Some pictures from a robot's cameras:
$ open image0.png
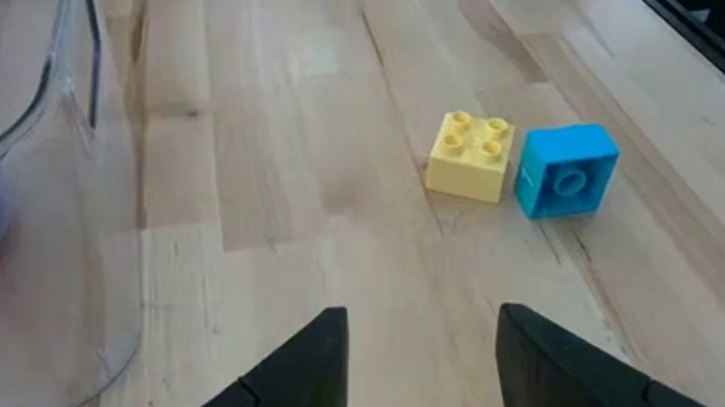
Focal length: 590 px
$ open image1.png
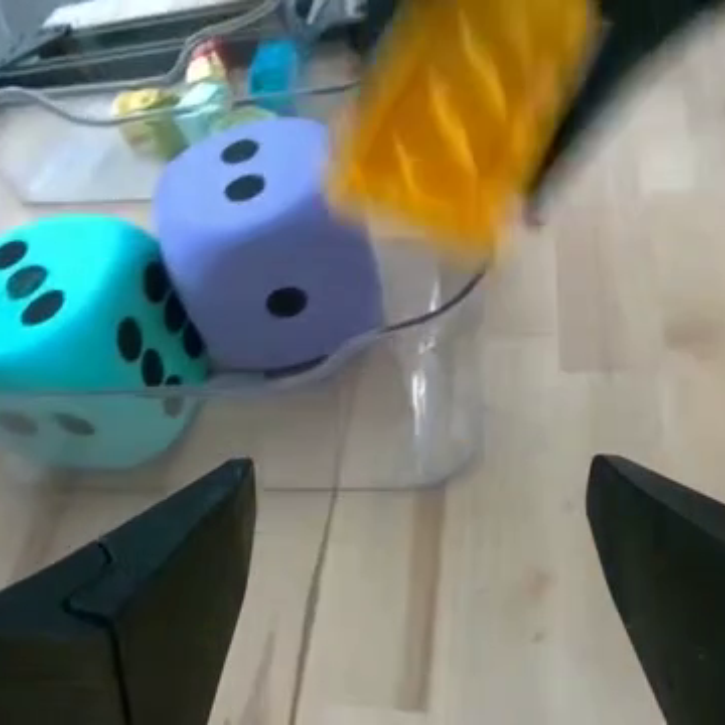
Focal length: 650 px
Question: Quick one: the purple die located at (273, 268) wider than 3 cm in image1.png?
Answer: yep

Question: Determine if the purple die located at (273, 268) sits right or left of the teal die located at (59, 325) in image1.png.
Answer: right

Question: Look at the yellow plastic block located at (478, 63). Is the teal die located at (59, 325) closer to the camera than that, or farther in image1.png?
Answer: farther

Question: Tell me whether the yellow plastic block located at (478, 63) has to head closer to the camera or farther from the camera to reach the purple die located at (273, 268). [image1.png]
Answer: farther

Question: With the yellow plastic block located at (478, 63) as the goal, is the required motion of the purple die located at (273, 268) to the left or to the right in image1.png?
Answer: right

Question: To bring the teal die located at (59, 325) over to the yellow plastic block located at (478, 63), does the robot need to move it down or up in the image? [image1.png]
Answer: up

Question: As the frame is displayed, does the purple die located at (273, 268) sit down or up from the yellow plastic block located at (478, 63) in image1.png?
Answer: down

